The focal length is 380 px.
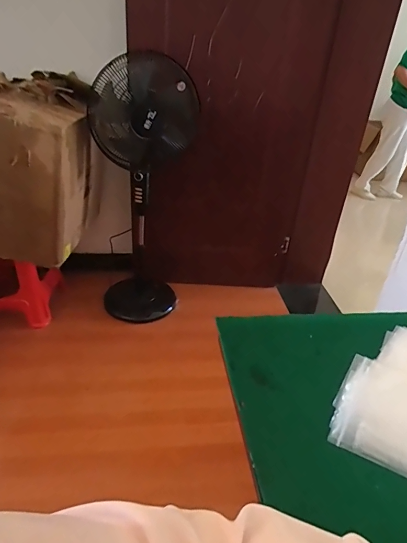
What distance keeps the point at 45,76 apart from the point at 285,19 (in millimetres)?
932

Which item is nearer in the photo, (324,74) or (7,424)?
(7,424)

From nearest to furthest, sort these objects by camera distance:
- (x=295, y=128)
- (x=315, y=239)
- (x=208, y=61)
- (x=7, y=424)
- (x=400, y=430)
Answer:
(x=400, y=430) → (x=7, y=424) → (x=208, y=61) → (x=295, y=128) → (x=315, y=239)

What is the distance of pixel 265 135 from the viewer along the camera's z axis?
5.509 feet

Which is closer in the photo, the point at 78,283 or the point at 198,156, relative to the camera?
the point at 198,156

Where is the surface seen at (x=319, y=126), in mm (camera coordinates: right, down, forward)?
(516, -644, 1683)

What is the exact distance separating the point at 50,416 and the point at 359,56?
1825 millimetres

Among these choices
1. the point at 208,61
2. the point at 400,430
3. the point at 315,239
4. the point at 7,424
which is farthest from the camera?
the point at 315,239

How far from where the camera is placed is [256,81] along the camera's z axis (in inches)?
61.80

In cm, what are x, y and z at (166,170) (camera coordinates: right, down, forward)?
(-15.3, -41.4, 154.4)

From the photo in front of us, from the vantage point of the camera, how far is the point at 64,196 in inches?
52.73

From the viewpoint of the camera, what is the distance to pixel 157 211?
172.0cm

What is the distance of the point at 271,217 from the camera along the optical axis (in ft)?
6.188

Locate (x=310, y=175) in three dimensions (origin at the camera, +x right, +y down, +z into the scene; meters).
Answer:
(0.510, -0.457, 1.800)

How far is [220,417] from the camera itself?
1.370 m

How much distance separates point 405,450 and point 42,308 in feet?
4.951

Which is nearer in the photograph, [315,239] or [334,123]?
[334,123]

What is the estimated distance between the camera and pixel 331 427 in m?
0.494

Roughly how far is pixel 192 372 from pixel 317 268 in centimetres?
93.2

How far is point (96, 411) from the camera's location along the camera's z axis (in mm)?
1386

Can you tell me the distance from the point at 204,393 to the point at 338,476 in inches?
40.95

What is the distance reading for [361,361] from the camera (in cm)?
53.0

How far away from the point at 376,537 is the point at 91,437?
1123mm
